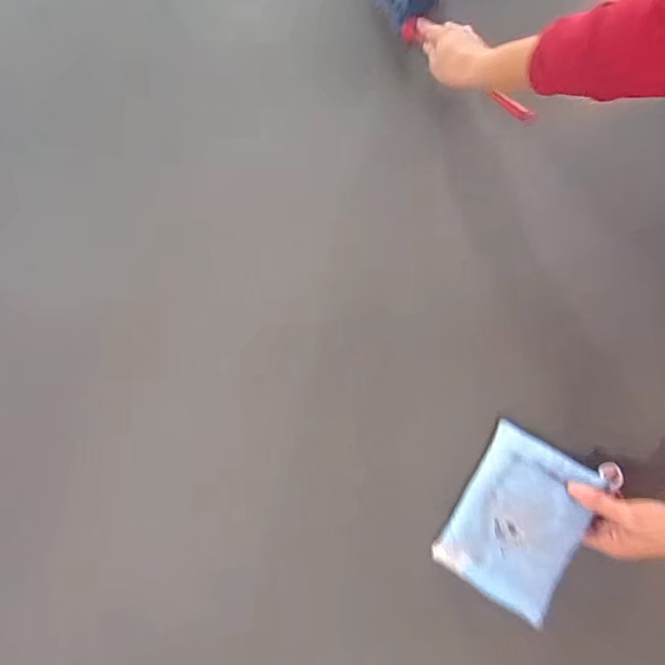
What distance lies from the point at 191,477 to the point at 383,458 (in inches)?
8.38

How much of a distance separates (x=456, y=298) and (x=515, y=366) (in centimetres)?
10.4

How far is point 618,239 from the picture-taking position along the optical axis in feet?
1.650

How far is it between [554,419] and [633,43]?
365mm

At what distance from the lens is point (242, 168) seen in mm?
840

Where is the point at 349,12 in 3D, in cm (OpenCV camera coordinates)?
(2.3, -44.2, 65.5)

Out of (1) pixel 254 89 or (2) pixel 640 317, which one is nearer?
(2) pixel 640 317

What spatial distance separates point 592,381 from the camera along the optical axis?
0.529 metres

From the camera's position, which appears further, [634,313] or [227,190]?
[227,190]

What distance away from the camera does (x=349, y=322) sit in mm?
560

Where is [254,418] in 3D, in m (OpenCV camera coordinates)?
(-0.089, 0.099, 0.544)

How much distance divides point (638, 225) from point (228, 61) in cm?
58.0

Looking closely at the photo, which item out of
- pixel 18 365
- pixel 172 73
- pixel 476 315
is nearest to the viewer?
pixel 18 365

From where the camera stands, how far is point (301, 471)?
0.532m

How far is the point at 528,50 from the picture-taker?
48.1 cm

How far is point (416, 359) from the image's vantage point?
0.565 metres

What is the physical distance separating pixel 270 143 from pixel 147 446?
0.551 metres

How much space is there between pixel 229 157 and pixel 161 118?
0.123 metres

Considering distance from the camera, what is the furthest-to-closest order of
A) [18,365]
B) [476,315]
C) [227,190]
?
[227,190] > [476,315] > [18,365]

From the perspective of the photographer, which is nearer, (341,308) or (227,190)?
(341,308)

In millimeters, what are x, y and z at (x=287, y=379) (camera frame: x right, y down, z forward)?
(-53, 55, 555)

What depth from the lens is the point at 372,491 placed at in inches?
20.77

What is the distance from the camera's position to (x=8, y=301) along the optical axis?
704 millimetres
